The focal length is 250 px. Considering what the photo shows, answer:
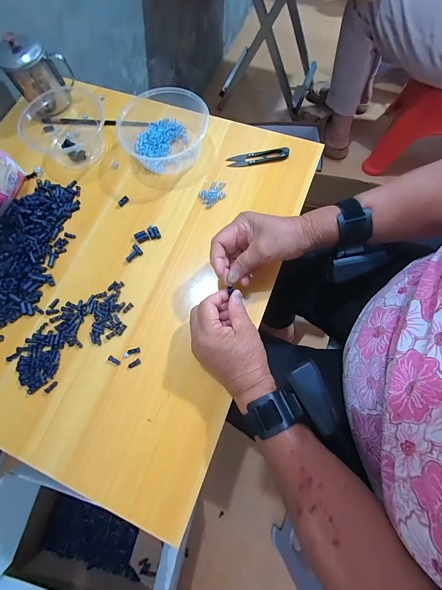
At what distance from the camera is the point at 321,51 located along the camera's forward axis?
46.90 inches

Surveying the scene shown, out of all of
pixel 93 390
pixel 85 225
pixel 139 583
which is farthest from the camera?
pixel 139 583

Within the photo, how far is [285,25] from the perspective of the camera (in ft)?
2.88

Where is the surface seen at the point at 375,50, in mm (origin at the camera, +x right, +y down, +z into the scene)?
(453, -722, 725)

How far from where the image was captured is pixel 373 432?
259mm

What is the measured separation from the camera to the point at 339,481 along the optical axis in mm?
224

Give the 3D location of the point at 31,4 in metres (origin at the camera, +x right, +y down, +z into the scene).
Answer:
(-0.350, -0.537, 0.451)

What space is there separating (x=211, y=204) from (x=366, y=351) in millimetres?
298

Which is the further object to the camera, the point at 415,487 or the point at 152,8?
the point at 152,8

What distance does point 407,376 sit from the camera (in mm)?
219

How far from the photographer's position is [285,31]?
2.959ft

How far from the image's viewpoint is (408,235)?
29.2 cm

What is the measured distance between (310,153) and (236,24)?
124.8 centimetres

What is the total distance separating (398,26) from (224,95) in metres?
0.60

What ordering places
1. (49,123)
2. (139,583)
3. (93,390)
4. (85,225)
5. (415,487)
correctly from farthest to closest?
(139,583)
(49,123)
(85,225)
(93,390)
(415,487)

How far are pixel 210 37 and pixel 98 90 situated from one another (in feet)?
2.62

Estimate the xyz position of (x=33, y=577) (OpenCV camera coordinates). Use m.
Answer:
(-0.454, 0.682, 0.628)

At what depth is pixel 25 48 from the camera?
0.40 meters

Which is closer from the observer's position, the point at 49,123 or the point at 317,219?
the point at 317,219

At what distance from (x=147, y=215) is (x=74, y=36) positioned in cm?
49.6

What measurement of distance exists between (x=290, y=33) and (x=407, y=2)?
445 mm

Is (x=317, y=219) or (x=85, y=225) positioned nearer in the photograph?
(x=317, y=219)

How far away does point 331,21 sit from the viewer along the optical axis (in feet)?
3.88
